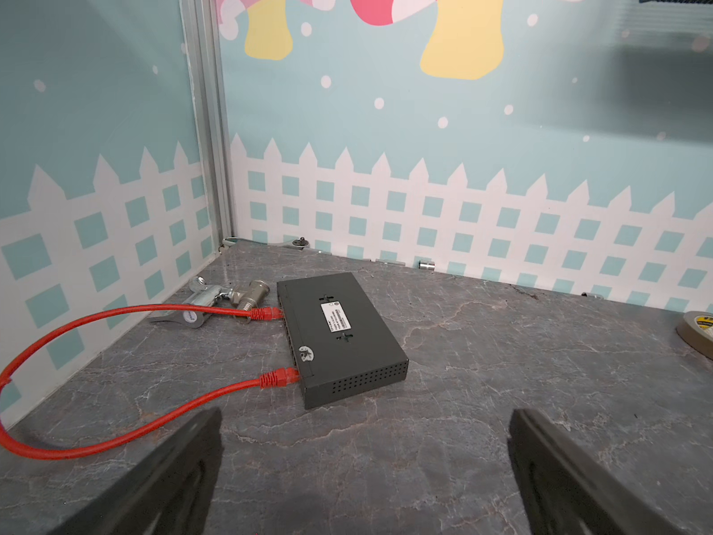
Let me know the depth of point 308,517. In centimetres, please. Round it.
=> 19 cm.
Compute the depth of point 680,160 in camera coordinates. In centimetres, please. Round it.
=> 40 cm.
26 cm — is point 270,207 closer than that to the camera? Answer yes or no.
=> No.
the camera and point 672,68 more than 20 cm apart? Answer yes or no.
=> Yes.
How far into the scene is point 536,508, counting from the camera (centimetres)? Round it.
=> 8 cm.
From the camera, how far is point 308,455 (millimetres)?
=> 224 mm.
